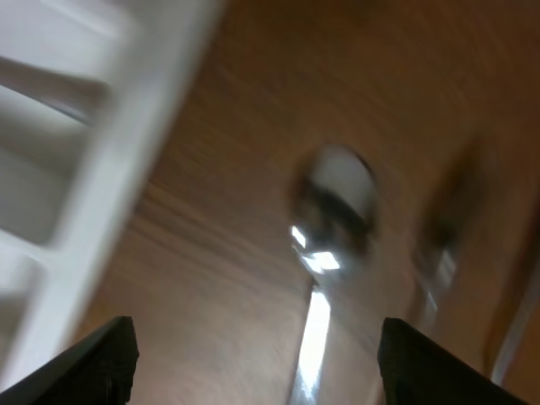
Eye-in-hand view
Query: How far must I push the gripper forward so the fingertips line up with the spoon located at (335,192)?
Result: around 10.1 cm
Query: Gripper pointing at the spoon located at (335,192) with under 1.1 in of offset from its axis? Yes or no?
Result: no
